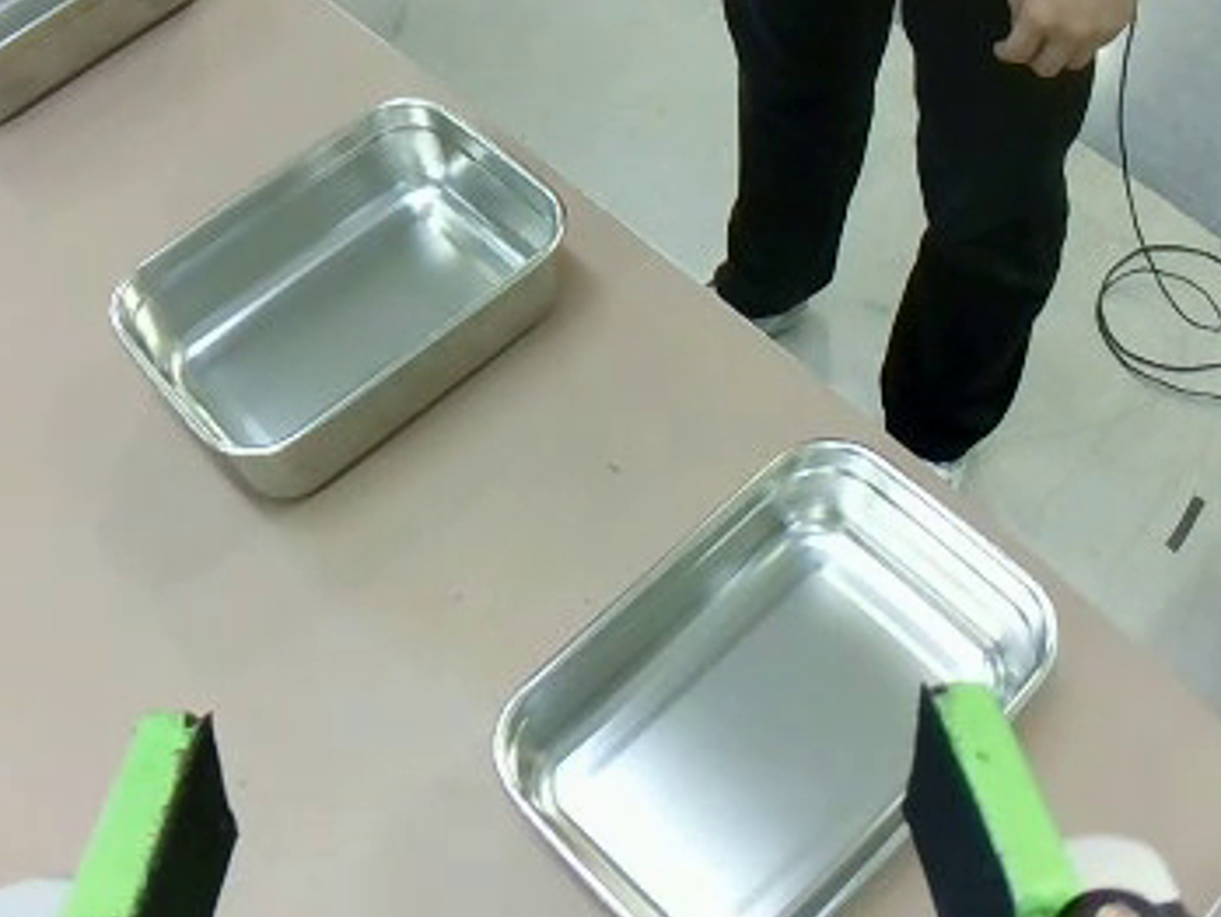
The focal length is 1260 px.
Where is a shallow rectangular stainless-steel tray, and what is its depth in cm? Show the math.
Position in the image: (715, 750)
Edges: (592, 886), (958, 520)
Size in pixels = sqrt((958 - 592)**2 + (886 - 520)**2) = 518 px
Physical size ~ 18.4 cm
Distance from the camera = focal length * physical size / size in pixels = 1260 * 18.4 / 518 = 44.8 cm
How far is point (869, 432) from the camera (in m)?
0.52
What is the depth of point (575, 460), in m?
0.53
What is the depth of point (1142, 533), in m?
1.38
